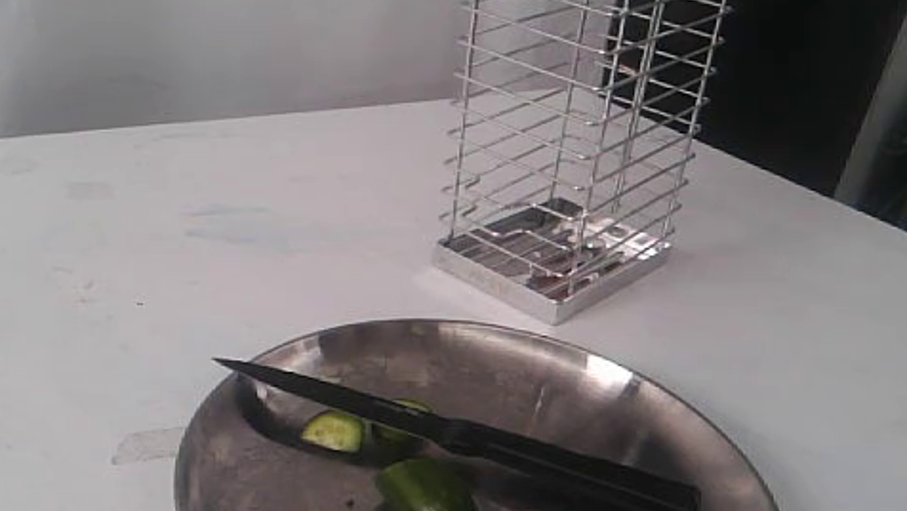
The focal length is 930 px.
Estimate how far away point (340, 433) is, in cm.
42.7
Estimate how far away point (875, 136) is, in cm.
241.2
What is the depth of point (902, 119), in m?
2.43
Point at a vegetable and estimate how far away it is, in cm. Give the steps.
Position in the image: (336, 431)
Endpoints: (307, 424), (363, 437)
Apparent size = √((363 - 307)² + (437 - 424)²) = 57 px
True size ≈ 2.7 cm
Distance = focal length · true size / apparent size = 930 · 2.7 / 57 = 44.1 cm
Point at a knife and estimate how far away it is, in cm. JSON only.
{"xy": [658, 500], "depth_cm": 39.9}
